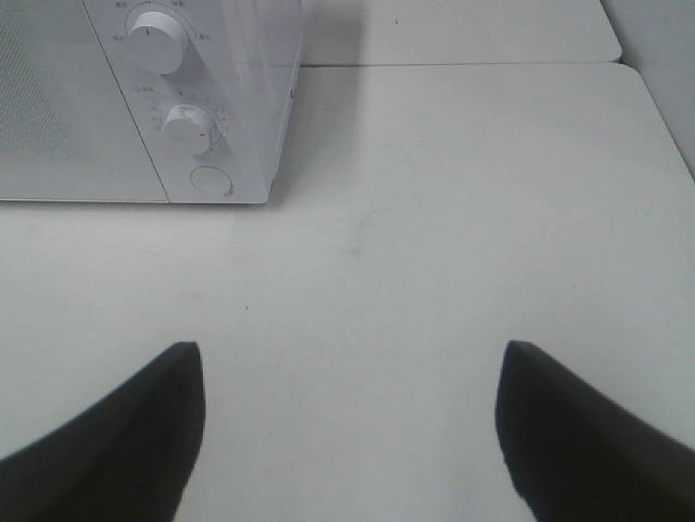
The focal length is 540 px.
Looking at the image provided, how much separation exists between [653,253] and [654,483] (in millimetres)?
439

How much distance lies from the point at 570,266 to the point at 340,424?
0.747 feet

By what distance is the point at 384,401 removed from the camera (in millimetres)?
384

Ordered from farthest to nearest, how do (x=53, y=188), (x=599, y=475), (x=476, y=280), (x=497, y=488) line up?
(x=53, y=188) > (x=476, y=280) > (x=497, y=488) > (x=599, y=475)

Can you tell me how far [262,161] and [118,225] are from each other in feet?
0.51

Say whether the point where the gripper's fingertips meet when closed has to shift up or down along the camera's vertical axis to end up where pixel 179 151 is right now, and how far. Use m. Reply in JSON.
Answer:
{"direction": "up", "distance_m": 0.100}

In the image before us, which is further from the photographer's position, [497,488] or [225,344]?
[225,344]

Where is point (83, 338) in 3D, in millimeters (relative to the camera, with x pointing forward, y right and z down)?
(432, -209, 79)

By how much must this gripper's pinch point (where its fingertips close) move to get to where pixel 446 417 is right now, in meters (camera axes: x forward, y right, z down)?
(0.254, 0.068, 0.091)

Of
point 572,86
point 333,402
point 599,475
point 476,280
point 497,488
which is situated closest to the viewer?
point 599,475

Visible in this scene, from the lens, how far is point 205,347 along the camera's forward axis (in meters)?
0.42

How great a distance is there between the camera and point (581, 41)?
65.4cm

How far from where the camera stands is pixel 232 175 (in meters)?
0.47

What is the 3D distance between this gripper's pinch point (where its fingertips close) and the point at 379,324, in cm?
30.7

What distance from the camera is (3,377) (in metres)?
0.41

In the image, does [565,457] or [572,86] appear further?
[572,86]

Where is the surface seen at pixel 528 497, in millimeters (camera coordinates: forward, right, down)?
(105, 35, 49)

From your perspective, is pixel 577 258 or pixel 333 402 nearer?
pixel 333 402

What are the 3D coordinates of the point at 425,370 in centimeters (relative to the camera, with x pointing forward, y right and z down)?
(39.8, 5.7, 9.6)

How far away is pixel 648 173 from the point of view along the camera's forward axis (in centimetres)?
51.1

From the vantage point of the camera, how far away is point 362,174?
53.2cm

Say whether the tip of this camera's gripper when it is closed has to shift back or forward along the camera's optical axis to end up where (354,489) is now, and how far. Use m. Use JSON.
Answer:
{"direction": "forward", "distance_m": 0.228}

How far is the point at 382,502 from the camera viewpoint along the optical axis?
343 mm

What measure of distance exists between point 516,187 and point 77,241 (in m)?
0.41

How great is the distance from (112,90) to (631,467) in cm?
42.1

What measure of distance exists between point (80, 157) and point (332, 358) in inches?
10.77

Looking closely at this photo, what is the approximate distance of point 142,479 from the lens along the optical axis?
90mm
